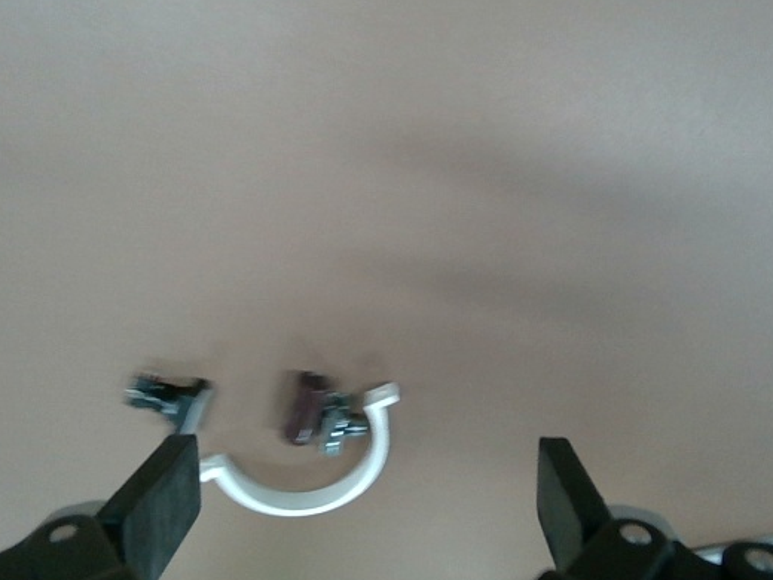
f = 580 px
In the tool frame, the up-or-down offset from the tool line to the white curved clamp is 210 mm down.
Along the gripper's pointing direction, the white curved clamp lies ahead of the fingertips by 366 mm.
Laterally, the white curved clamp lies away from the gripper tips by 116 mm left.
